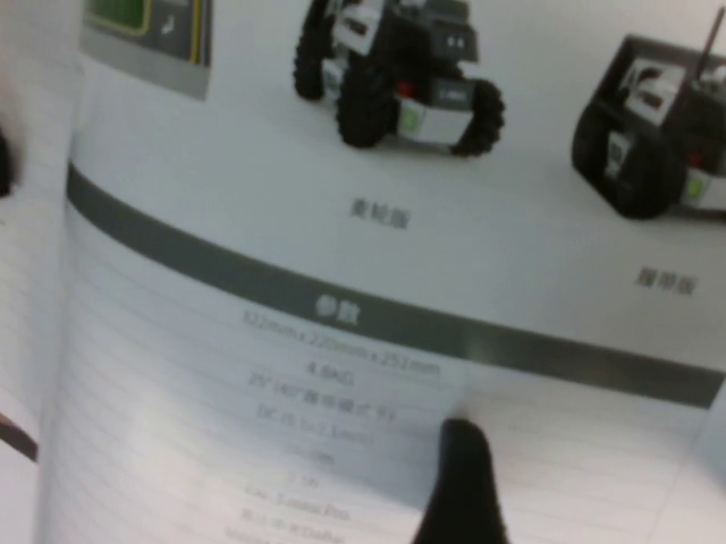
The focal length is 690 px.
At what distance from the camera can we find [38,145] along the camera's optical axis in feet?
0.677

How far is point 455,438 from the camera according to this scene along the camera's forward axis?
0.349ft

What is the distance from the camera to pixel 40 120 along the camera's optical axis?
204 millimetres

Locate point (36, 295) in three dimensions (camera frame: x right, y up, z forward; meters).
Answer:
(-0.103, -0.003, 0.221)

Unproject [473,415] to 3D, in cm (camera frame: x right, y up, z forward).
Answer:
(2.2, -2.5, 13.4)

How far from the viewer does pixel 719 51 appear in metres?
0.115

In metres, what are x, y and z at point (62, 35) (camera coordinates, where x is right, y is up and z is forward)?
(-0.084, 0.071, 0.195)

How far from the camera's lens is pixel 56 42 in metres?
0.196

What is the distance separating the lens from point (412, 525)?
14.2 cm

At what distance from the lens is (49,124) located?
8.00 inches

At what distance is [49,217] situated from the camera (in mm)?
211

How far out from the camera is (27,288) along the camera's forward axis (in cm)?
22.1
